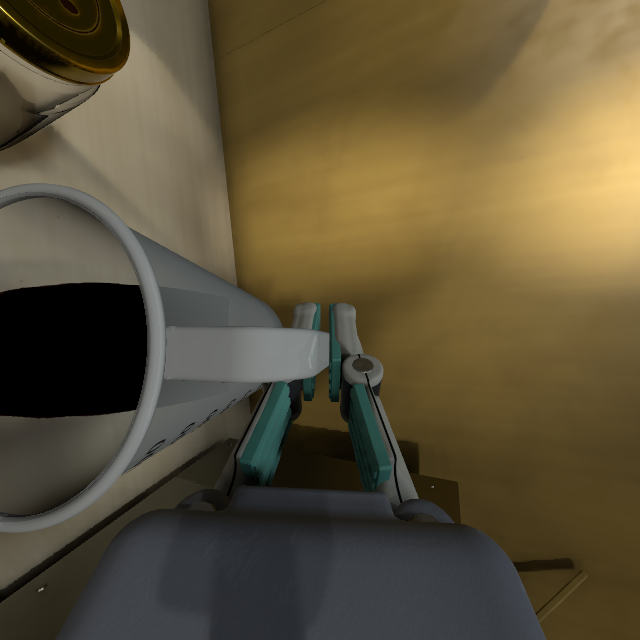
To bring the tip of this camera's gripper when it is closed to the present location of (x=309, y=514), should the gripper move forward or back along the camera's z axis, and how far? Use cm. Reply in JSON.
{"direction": "back", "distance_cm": 8.4}

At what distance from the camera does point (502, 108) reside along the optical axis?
0.870ft

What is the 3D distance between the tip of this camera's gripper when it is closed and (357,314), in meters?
0.22

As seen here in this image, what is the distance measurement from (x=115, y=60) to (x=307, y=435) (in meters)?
0.41

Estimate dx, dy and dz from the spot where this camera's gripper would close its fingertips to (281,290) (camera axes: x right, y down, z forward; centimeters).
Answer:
(-5.6, -5.1, 25.4)

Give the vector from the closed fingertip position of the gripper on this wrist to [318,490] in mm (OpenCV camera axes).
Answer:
(-2, 26, -79)

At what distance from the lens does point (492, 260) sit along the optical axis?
0.28 metres

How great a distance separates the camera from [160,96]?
31.2cm

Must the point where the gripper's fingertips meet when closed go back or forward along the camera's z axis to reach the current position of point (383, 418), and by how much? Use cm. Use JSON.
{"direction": "back", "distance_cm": 4.6}

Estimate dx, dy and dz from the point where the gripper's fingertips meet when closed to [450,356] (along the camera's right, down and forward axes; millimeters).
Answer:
(145, 32, 175)

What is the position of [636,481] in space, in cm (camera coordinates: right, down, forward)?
(29.6, 15.1, 25.9)

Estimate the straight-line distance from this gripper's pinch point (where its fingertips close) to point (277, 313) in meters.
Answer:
0.27

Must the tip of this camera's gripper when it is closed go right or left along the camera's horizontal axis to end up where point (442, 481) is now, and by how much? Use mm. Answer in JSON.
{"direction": "right", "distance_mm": 114}

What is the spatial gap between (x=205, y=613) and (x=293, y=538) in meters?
0.01

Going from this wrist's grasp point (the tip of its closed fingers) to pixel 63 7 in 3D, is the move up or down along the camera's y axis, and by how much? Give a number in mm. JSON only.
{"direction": "up", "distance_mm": 149}

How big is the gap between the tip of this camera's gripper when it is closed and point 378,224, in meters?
0.23

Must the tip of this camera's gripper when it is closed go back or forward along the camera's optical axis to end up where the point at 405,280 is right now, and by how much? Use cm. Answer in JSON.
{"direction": "forward", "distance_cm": 18.5}

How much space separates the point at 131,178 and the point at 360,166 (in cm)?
24.6

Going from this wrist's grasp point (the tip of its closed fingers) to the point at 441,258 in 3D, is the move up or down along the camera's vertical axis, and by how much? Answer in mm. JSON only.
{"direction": "up", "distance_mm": 76}

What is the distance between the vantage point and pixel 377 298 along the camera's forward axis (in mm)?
336
